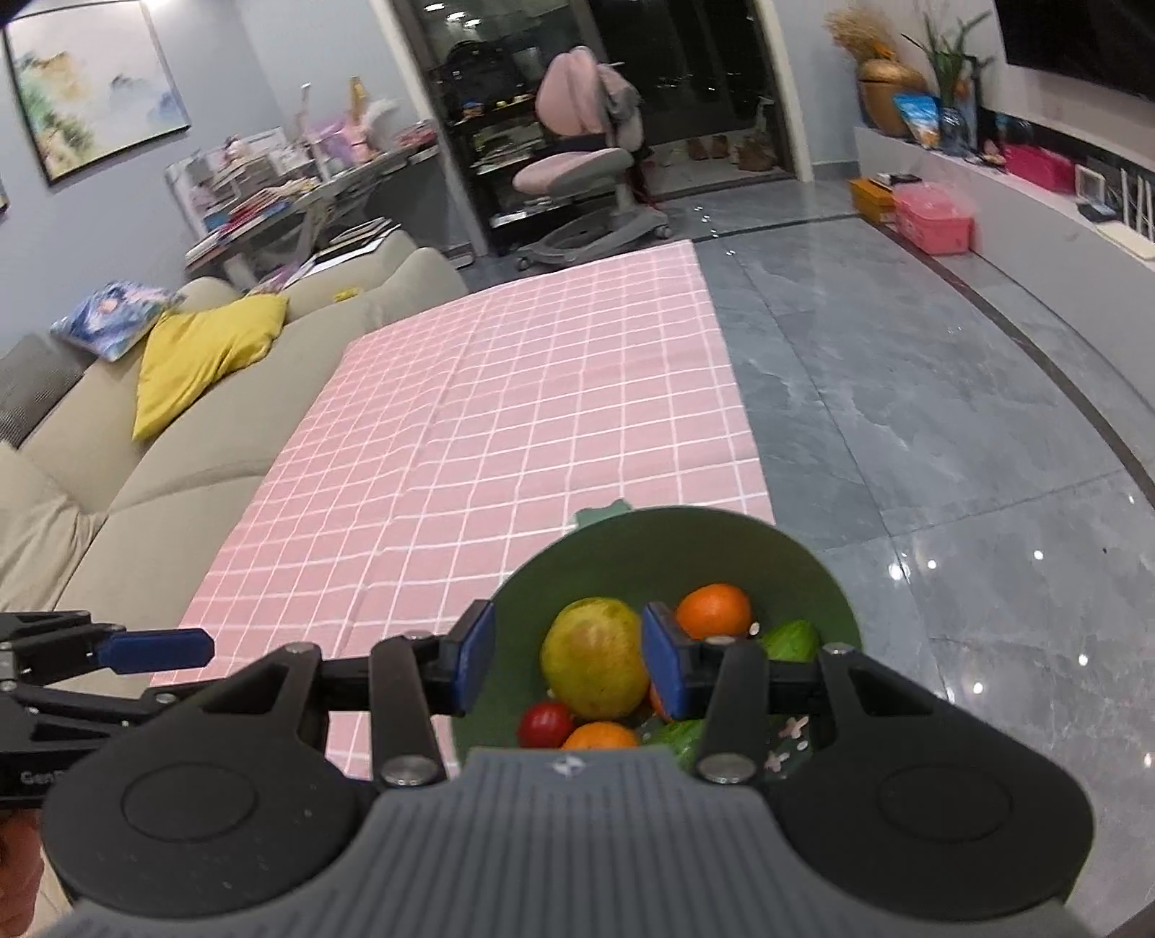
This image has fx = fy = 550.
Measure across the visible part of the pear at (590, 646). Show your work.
Real size ≈ 6.7 cm
Endpoints: (584, 598), (601, 721)
Apparent size = sqrt((601 - 584)^2 + (721 - 598)^2) = 124 px
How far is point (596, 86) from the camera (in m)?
1.633
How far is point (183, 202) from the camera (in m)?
1.483
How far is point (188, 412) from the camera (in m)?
1.055
